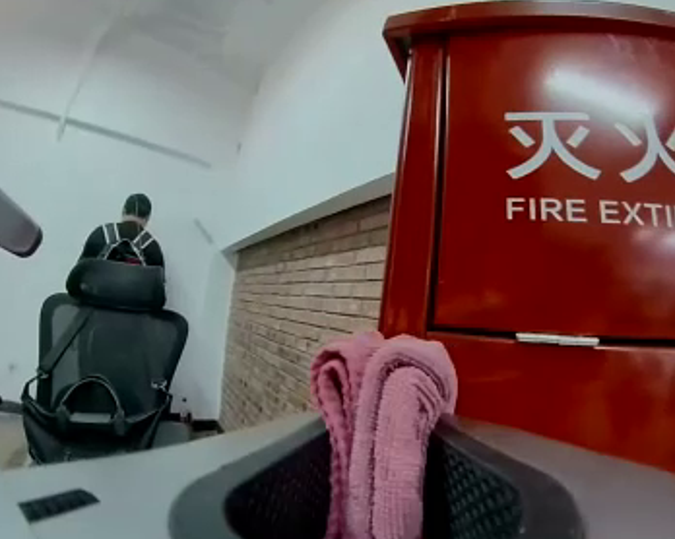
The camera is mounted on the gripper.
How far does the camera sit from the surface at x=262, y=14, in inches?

73.2in

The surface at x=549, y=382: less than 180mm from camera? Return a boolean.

True

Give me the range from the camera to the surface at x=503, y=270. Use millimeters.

120mm

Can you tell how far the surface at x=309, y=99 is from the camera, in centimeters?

138.0cm

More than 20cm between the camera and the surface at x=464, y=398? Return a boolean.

False

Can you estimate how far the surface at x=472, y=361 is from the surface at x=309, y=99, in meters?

1.566m

